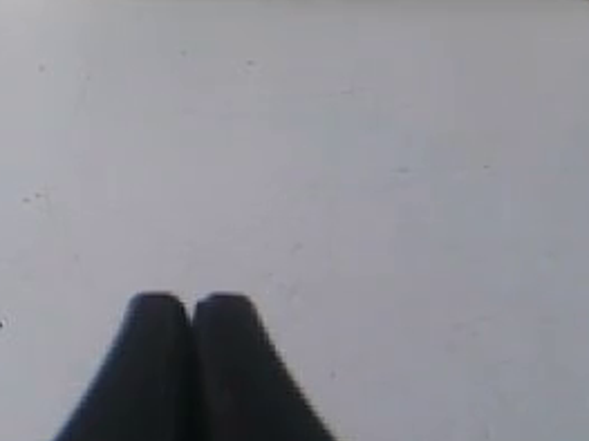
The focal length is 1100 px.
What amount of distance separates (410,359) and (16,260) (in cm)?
13.0

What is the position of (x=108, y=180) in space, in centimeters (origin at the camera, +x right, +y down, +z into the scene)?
(-6.7, -1.4, 39.8)

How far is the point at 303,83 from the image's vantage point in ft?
1.503

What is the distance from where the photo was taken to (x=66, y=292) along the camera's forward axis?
1.158 ft

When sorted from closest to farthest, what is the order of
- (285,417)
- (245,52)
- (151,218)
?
(285,417) → (151,218) → (245,52)

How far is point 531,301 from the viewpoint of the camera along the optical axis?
0.376 meters

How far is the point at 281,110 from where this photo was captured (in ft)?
1.453

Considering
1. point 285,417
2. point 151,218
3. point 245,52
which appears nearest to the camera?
point 285,417

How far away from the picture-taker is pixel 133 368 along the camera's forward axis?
9.9 cm

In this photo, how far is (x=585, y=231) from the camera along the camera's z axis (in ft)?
1.335

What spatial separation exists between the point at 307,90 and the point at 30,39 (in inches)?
4.83

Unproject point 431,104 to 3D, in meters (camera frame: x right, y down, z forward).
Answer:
(0.056, -0.048, 0.457)

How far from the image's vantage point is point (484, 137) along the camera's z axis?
443 millimetres

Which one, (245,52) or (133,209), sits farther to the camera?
(245,52)

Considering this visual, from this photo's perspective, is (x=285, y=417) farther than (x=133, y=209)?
No

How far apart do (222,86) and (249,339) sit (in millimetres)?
352

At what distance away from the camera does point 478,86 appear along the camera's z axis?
0.470 meters

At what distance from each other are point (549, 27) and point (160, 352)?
0.441 meters

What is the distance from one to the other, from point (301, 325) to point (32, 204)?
0.345ft

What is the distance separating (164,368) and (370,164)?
327 mm

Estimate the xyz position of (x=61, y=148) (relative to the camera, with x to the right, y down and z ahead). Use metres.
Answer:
(-0.088, -0.026, 0.409)

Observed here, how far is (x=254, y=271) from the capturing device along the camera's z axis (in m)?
0.370
